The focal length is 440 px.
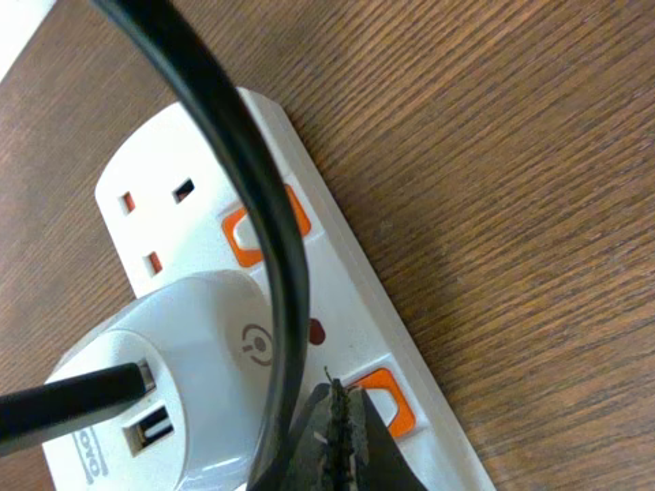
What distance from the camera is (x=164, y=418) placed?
0.09 metres

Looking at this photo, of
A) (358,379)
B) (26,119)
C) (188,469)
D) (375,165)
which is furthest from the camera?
(26,119)

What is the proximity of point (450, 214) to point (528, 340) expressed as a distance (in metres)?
0.04

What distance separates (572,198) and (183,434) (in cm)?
10.0

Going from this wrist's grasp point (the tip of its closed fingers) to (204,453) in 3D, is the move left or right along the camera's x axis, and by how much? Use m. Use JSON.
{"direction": "left", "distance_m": 0.027}

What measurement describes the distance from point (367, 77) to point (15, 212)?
0.19m

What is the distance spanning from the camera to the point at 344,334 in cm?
10.9

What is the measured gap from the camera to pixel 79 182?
0.632 feet

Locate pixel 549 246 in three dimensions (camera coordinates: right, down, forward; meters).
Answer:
(0.054, 0.000, 0.106)

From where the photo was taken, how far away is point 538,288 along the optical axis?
107mm

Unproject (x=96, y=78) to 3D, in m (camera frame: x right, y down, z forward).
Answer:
(-0.096, -0.070, 0.187)

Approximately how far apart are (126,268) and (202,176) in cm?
4.2

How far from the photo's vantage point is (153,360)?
3.44 inches

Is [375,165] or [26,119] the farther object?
[26,119]

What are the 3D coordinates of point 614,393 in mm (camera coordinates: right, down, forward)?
(67, 34, 100)

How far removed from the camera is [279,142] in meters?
0.12

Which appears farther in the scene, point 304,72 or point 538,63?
point 304,72

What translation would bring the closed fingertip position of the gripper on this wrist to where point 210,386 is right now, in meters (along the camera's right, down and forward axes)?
(-0.025, -0.008, -0.011)

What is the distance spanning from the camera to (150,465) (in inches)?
3.51

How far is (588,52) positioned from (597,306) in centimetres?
6.0

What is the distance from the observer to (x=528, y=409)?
109 millimetres

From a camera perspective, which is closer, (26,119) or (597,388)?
(597,388)

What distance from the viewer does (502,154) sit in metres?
0.11

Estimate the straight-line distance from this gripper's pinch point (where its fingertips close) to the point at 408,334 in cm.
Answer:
3.4

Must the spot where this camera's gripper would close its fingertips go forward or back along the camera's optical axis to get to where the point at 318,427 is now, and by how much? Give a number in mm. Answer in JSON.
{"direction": "back", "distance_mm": 23}

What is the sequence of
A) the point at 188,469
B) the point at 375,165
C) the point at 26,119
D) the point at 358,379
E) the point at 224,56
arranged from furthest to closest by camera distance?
the point at 26,119, the point at 224,56, the point at 375,165, the point at 358,379, the point at 188,469
